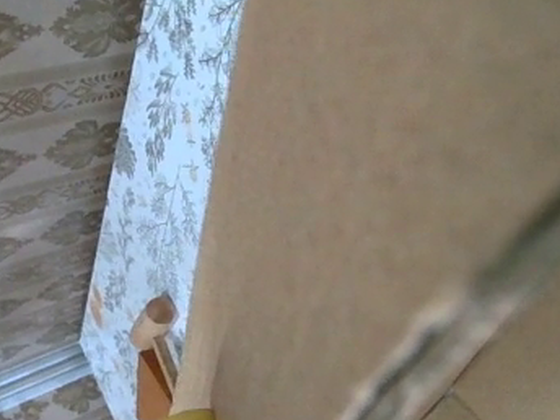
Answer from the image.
What's the camera's distance to the point at <80, 165>?
(A) 0.571 meters
(B) 1.903 meters
(C) 1.043 meters
(D) 3.473 meters
Answer:
A
Calculate the distance from the point at <339, 186> to the point at <129, 91>.
(A) 0.260 meters
(B) 0.448 meters
Answer:
B
Does the camera see the point at <124, 204> at a greater distance than the point at <339, 186>?
(A) Yes
(B) No
Answer:
A
The point at <67, 184> is less than 0.8 meters from camera, true?
(A) No
(B) Yes
Answer:
B
